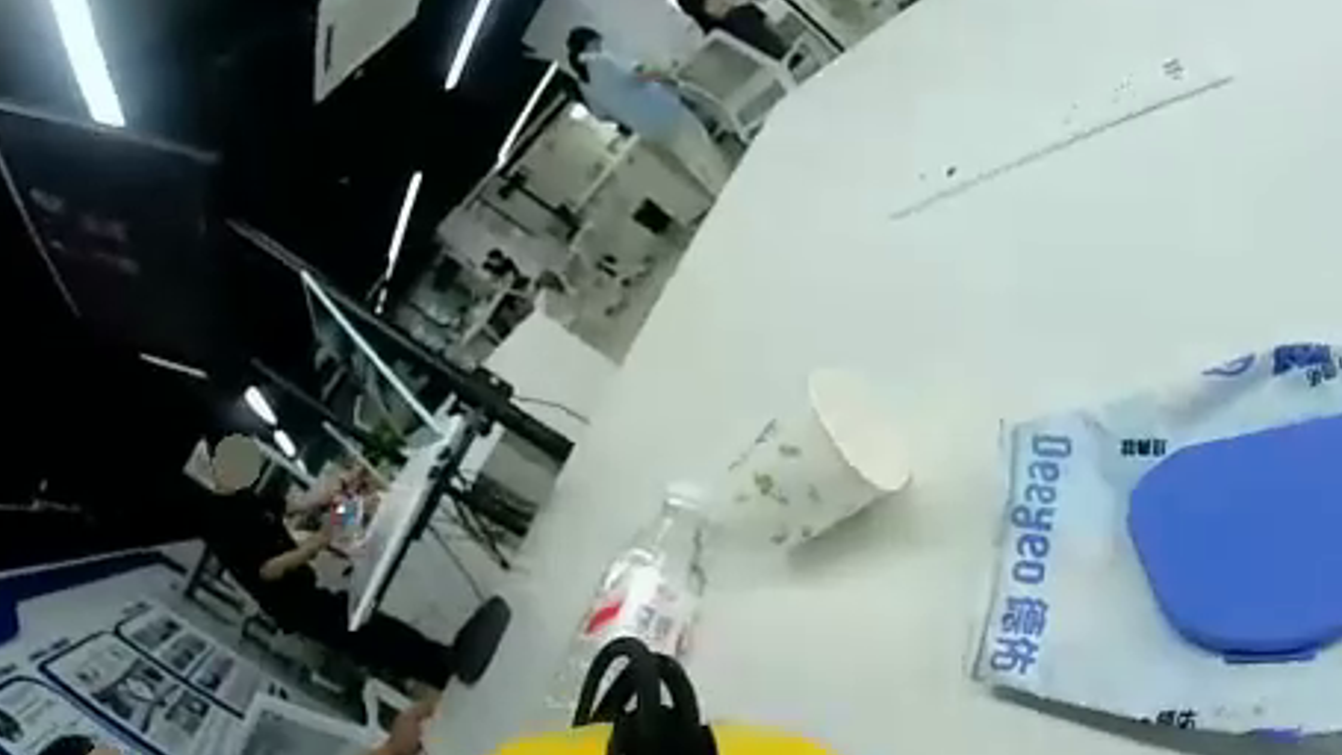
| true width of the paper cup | 5.8 cm |
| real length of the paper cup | 9.0 cm |
